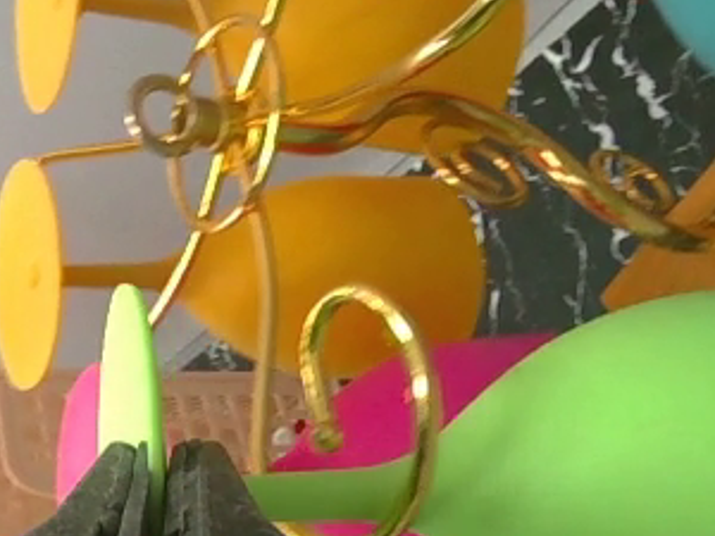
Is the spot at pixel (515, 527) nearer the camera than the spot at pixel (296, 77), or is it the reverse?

The spot at pixel (515, 527).

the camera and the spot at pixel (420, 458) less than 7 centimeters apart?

Nope.

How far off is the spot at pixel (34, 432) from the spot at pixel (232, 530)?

Roughly 51.2 centimeters.

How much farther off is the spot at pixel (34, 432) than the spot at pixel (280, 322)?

Roughly 25.5 centimeters.

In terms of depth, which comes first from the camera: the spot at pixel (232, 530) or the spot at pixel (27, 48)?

The spot at pixel (232, 530).

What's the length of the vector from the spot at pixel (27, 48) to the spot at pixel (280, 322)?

Roughly 12.6 centimeters.

